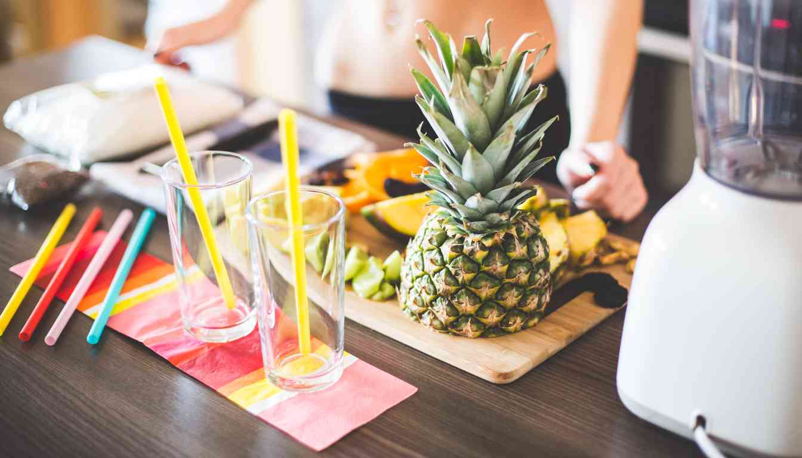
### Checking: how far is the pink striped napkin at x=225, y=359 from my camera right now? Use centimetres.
About 85.7 centimetres from the camera.

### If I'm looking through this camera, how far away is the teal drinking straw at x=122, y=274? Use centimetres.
That's 94.9 centimetres.

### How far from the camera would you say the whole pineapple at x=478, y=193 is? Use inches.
It's about 32.7 inches away.

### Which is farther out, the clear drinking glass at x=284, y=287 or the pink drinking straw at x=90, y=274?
I'd go with the pink drinking straw.

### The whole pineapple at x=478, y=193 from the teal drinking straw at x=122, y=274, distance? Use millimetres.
roughly 296 millimetres

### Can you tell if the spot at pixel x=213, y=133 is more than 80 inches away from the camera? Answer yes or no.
No.

